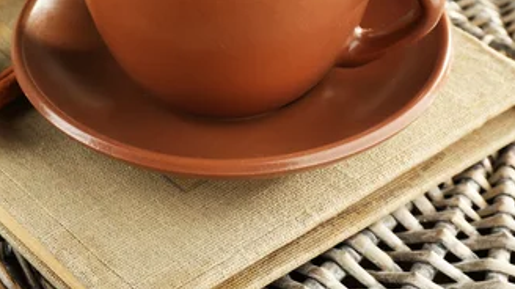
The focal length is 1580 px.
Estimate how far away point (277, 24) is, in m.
0.495
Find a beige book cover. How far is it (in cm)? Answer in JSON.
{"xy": [192, 222], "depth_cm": 50.4}
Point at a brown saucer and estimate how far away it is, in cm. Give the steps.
Position in the image: (208, 142)
Opposite edges: (19, 79), (418, 113)
Apparent size = √((418 - 19)² + (113 - 79)²) = 400 px
Physical size ≈ 13.3 cm
Depth = focal length · physical size / apparent size = 1580 · 13.3 / 400 = 52.5 cm
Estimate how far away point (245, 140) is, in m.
0.514
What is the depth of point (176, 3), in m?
0.492
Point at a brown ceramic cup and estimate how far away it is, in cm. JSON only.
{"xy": [247, 18], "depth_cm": 49.1}
